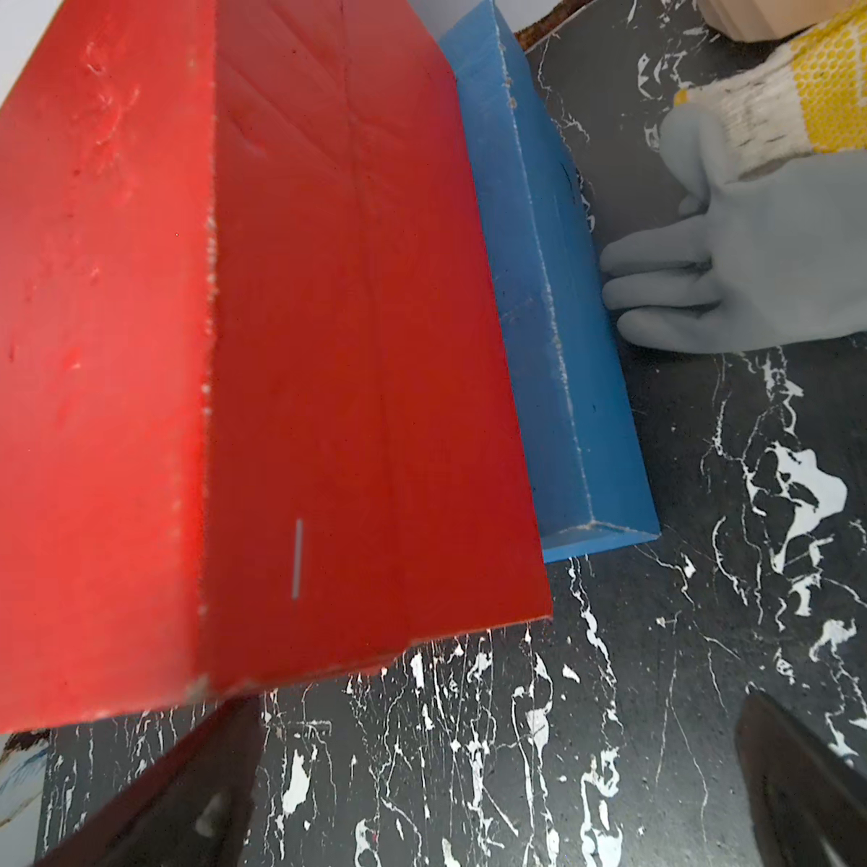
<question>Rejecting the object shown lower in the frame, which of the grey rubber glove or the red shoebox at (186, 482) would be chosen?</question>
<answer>The grey rubber glove</answer>
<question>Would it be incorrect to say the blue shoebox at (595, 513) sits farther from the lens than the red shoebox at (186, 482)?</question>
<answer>No</answer>
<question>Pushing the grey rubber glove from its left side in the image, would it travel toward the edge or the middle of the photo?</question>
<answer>The edge</answer>
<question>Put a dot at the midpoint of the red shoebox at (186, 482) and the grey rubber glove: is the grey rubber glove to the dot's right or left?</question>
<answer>Right</answer>
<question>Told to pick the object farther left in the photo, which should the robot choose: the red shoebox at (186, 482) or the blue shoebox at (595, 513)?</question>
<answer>The red shoebox</answer>
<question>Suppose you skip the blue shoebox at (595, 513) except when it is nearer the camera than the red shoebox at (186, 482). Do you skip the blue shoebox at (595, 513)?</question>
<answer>Yes</answer>
